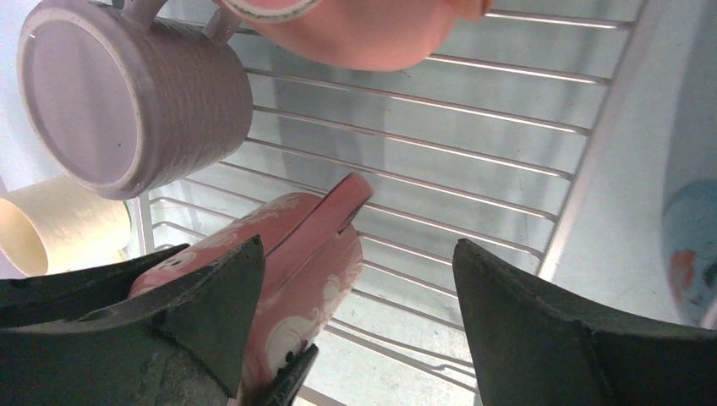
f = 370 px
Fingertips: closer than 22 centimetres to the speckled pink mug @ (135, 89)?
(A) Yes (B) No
A
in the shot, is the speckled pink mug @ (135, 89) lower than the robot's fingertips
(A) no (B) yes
A
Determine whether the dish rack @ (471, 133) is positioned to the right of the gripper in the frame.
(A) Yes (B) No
A
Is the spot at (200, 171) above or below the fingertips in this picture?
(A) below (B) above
B
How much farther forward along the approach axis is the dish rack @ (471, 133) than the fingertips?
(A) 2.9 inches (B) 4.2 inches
B
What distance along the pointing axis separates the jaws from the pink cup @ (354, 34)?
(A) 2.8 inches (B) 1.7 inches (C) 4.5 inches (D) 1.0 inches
B
